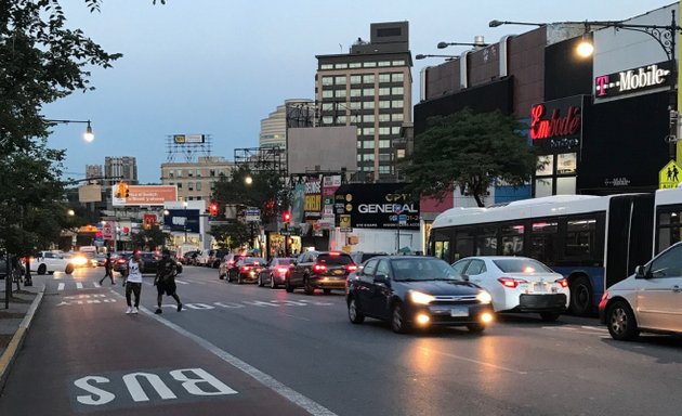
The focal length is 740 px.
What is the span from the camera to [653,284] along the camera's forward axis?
1234cm

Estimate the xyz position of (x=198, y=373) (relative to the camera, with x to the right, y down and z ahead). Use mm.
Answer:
(-1978, 2293, 10242)

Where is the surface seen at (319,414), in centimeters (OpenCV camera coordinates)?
(-21, 209, 748)

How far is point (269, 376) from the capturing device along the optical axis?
985 cm

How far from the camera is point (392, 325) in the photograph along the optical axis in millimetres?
14680

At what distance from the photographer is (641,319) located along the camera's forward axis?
12.6 meters

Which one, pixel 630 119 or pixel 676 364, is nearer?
pixel 676 364

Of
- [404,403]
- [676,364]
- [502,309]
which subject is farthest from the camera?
[502,309]

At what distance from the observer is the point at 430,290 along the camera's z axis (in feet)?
46.1

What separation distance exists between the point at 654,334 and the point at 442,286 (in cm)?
395

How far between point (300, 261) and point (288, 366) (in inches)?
808

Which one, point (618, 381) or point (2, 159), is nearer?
point (618, 381)

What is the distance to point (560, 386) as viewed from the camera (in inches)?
343

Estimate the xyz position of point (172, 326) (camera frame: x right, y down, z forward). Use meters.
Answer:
(-3.87, 2.73, 16.95)

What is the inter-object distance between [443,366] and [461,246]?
14.7 metres

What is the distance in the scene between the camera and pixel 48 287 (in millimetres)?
37188

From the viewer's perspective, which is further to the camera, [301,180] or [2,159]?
[301,180]

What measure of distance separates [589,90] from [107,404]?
3226 centimetres

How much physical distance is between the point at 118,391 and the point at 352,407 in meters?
3.10

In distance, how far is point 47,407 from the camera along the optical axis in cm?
823

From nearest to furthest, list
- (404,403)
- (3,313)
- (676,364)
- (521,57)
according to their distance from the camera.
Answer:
(404,403) → (676,364) → (3,313) → (521,57)

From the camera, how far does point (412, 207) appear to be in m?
63.8

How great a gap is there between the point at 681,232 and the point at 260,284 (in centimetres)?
2452
